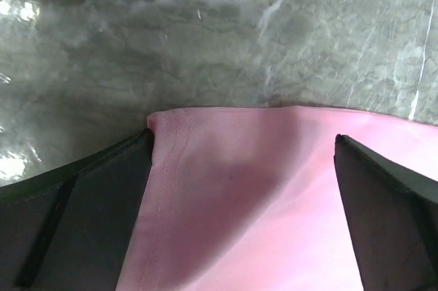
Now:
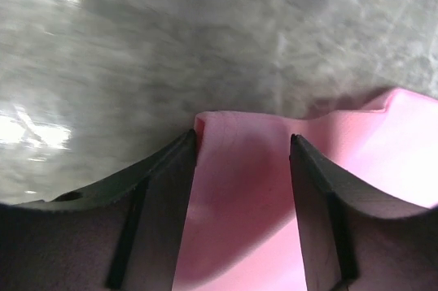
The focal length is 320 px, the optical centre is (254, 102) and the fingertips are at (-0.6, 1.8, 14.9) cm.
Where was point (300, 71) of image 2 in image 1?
[285, 98]
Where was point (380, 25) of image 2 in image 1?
[351, 54]
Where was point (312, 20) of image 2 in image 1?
[293, 54]
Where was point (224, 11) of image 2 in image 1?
[218, 51]
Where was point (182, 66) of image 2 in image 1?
[181, 101]
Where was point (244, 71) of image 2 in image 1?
[236, 102]
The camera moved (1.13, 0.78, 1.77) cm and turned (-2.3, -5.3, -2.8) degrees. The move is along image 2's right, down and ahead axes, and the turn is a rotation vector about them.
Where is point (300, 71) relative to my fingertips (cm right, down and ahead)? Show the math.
Same point in image 1: (285, 98)
Lens distortion: small
Corrected for the turn = (285, 98) rotated by (2.3, 5.3, 2.8) degrees = (316, 87)
Parallax in x = 316 - 300 = 16 px
Pixels from centre = 316 - 254 = 62 px
Depth = (focal length * move right - pixels from centre * move ahead) / parallax = (320 * 1.13 - 62 * 1.77) / 16 = (361.6 - 109.74) / 16 = 251.86 / 16 = 15.7 cm
Right of the camera = (x - centre x) * depth / focal length = (300 - 254) * 15.7 / 320 = 2.3 cm
Down from the camera = (y - centre y) * depth / focal length = (71 - 102) * 15.7 / 320 = -1.5 cm
Offset = (right, down, depth) - fingertips = (2.3, -1.5, 15.7) - (-0.6, 1.8, 14.9) = (2.9, -3.3, 0.8) cm
Between the fingers? no
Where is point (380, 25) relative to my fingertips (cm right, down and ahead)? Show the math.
Same point in image 1: (351, 54)
Lens distortion: small
Corrected for the turn = (351, 54) rotated by (2.3, 5.3, 2.8) degrees = (388, 45)
Parallax in y = 45 - 25 = 20 px
Pixels from centre = 45 - 102 = -57 px
Depth = (focal length * move down - pixels from centre * move ahead) / parallax = (320 * 0.78 - (-57) * 1.77) / 20 = (249.6 - (-100.89)) / 20 = 350.49 / 20 = 17.5 cm
Right of the camera = (x - centre x) * depth / focal length = (380 - 254) * 17.5 / 320 = 6.9 cm
Down from the camera = (y - centre y) * depth / focal length = (25 - 102) * 17.5 / 320 = -4.2 cm
Offset = (right, down, depth) - fingertips = (6.9, -4.2, 17.5) - (-0.6, 1.8, 14.9) = (7.5, -6.0, 2.6) cm
Between the fingers? no
